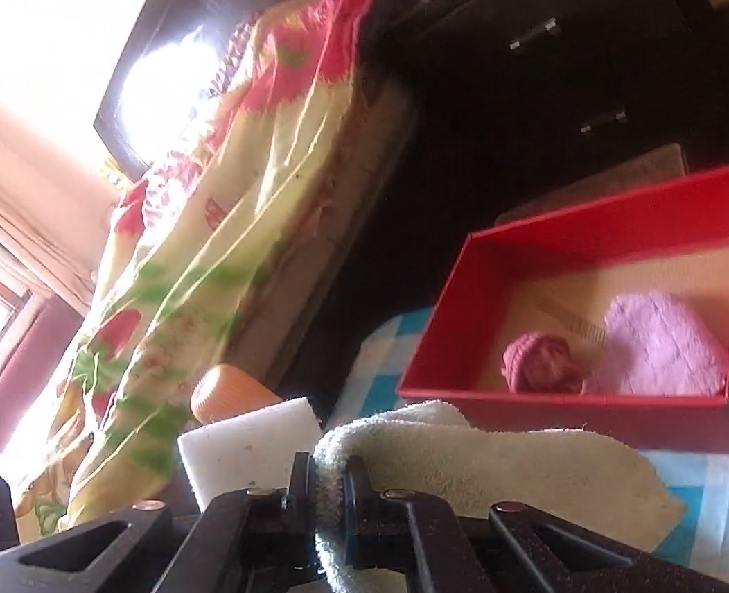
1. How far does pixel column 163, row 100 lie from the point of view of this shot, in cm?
159.4 cm
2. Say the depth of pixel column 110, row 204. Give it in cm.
257.2 cm
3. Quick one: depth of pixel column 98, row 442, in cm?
52.8 cm
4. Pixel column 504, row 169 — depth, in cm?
93.5 cm
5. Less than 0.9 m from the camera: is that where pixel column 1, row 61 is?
nope
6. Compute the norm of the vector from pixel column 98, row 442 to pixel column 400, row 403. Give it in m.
0.351 m
